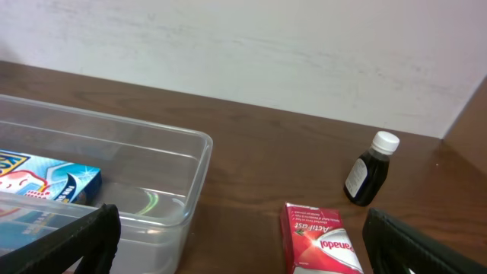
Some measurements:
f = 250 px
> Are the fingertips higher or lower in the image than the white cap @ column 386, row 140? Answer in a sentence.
The fingertips are lower in the image.
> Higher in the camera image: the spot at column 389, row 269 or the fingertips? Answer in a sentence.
The fingertips are higher in the camera image.
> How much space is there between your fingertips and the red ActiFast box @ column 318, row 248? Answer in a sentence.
It measures 189 millimetres.
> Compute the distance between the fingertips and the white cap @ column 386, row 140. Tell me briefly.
Around 303 millimetres to the white cap @ column 386, row 140.
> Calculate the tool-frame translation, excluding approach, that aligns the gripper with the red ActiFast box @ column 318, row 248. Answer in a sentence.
It's 77 millimetres to the right and 135 millimetres down.
